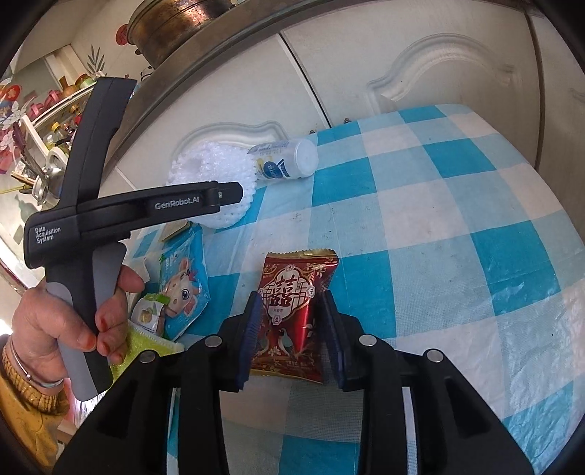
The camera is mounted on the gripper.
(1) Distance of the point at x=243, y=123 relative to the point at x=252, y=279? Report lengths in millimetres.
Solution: 241 mm
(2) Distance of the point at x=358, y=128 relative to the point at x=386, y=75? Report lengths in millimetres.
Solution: 89 mm
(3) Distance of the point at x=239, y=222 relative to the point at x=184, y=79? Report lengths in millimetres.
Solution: 222 mm
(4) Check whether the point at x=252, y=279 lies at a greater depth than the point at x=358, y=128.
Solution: no
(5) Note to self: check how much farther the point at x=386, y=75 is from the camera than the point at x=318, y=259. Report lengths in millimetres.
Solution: 90 mm
